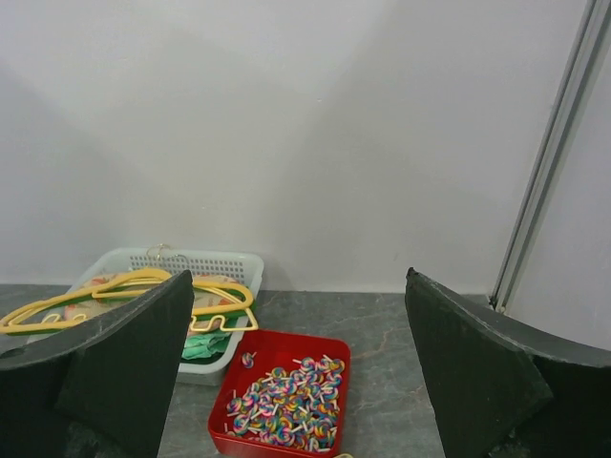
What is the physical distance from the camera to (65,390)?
7.0cm

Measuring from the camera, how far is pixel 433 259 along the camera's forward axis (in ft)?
2.392

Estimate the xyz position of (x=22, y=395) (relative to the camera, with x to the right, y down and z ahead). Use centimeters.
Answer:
(-4.5, 2.7, 5.9)

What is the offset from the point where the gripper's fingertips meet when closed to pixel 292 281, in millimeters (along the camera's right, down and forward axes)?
(-22, 90, 647)

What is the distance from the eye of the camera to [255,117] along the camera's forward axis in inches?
23.84

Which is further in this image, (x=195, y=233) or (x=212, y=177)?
(x=195, y=233)

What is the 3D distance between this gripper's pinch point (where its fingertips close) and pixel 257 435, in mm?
484

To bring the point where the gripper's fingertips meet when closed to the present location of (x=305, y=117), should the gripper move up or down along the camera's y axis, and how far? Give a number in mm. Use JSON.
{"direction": "up", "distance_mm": 200}

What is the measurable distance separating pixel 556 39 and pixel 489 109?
0.116 meters

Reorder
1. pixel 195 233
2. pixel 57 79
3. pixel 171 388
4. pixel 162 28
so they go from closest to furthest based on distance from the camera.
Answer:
1. pixel 171 388
2. pixel 162 28
3. pixel 57 79
4. pixel 195 233

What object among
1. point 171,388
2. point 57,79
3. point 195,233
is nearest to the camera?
point 171,388

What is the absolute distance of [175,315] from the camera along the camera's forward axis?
0.129 m

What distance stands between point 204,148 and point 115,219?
0.264m

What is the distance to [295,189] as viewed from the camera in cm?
67.2

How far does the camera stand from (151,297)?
115 millimetres

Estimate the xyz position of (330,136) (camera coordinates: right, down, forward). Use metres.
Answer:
(0.044, -0.152, 0.611)

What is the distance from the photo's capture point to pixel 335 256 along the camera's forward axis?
747 mm

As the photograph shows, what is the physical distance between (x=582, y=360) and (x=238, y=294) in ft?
1.953

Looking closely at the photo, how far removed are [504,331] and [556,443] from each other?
26 millimetres

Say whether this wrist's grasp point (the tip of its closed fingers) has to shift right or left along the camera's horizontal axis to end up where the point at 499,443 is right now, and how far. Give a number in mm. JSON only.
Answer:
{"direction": "right", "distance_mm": 44}

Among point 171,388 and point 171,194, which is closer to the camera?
point 171,388

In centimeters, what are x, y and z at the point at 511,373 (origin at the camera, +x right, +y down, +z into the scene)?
(4.2, 2.9, 7.5)

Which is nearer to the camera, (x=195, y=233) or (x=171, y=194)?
(x=171, y=194)

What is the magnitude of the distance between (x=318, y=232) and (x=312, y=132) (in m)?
0.198

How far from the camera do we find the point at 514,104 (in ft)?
1.831

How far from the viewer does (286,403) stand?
566 millimetres
